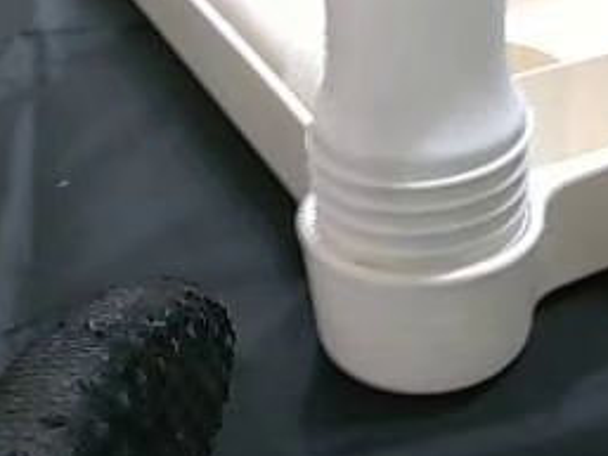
Q: What is the distance between the camera and the point at (427, 12)? Report lengths in centimetres. Answer in JSON.
A: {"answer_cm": 17.3}
Q: What's the camera depth reading for the point at (386, 57)? Report lengths in centimetres. Answer in JSON.
A: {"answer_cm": 17.9}
Q: What distance is the point at (410, 379) from the camera at? Report lengths in centimetres. Answer in JSON.
A: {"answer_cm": 21.2}
Q: Compare the depth of the point at (57, 192) and the point at (325, 414); which is closer to the camera? Answer in JSON.
A: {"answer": "point at (325, 414)"}
Q: In three-dimensional space, how far apart are the point at (410, 379) and the point at (325, 414)? Report lengths in centimetres. Answer in JSON.
A: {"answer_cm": 2.2}
Q: From this vantage point, how far off is the point at (365, 218)? Report lengths in centimetres. Answer in JSON.
A: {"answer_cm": 19.4}
Q: If I'm looking through this camera, how far away is the point at (455, 443)? Report lengths in centimetres. Answer in JSON.
A: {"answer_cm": 20.8}
Q: What distance is there between the point at (57, 192) and the point at (365, 218)? Report lengths in centimetres. Answer in JSON.
A: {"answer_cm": 15.5}
